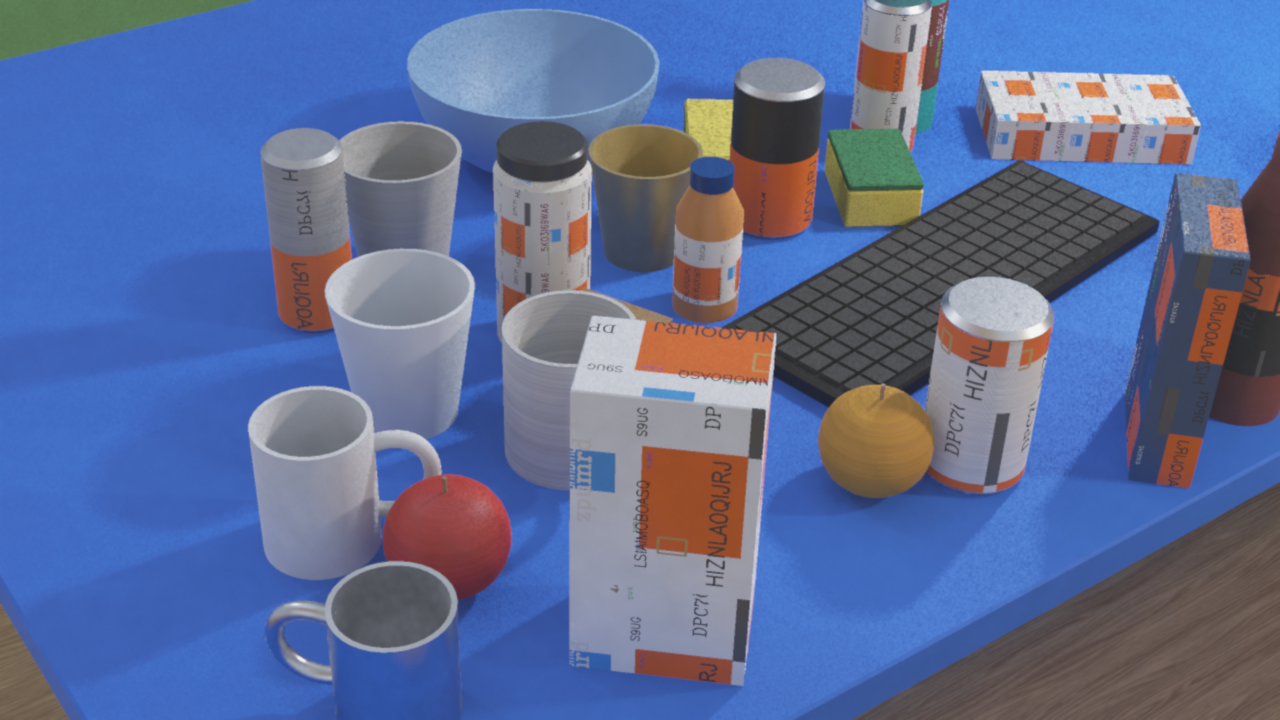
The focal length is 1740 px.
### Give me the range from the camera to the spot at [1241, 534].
2.191 m

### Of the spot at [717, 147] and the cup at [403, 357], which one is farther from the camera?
The spot at [717, 147]

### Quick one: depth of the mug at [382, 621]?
0.916 m

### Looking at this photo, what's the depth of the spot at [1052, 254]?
1.275 m

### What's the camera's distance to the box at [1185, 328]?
1.019 m

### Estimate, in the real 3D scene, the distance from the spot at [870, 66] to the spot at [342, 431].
0.576 m

